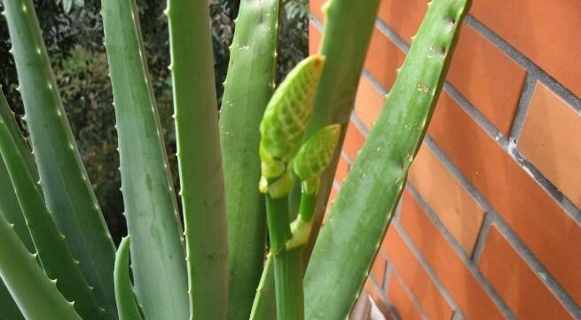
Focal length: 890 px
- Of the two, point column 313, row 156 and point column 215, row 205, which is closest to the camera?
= point column 313, row 156
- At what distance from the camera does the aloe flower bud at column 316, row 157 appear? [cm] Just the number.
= 57
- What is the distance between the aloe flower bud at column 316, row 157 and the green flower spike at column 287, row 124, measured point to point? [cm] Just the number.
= 4
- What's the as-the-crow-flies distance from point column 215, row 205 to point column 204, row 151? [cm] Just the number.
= 7
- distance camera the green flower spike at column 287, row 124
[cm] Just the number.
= 53
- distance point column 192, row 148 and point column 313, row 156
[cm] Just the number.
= 21
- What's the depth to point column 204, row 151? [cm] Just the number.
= 76
